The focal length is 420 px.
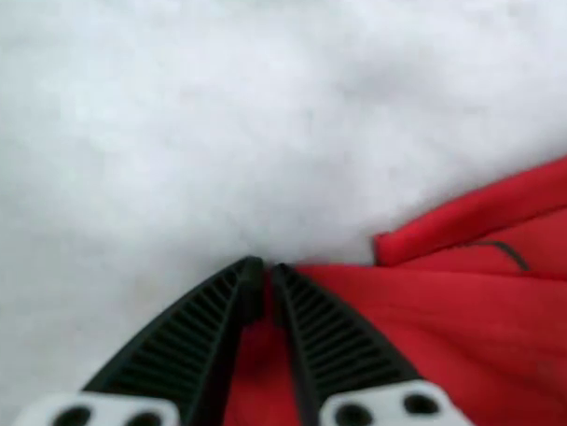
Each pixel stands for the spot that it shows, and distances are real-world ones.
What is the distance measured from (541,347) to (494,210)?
4.8 cm

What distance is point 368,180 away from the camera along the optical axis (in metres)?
0.14

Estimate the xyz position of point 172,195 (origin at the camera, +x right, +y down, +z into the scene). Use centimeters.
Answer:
(-3.6, -0.6, 13.8)

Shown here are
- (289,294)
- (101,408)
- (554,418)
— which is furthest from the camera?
(554,418)

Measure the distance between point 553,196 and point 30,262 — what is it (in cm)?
17.2

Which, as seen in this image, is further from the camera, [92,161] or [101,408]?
[92,161]

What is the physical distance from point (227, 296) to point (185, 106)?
2.25 inches

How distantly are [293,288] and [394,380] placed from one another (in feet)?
0.14

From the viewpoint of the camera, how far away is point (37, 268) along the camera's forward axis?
0.14 meters

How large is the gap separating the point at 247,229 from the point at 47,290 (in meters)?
0.07

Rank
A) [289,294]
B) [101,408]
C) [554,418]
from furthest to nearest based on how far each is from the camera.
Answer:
[554,418]
[289,294]
[101,408]

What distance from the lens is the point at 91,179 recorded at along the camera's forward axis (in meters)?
0.13

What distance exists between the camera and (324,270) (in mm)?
143

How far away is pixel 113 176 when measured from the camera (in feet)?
0.44

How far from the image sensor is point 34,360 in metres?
0.16

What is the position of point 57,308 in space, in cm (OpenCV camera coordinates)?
(-8.2, 3.5, 15.3)

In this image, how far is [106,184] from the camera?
0.441 ft

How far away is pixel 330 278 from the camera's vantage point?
140 millimetres

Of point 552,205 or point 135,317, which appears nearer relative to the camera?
point 552,205

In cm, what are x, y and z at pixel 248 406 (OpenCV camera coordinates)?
(-1.2, 6.8, 14.8)

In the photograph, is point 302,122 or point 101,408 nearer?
point 101,408

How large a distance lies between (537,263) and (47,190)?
6.14 inches

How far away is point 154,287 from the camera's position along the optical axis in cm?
15.3
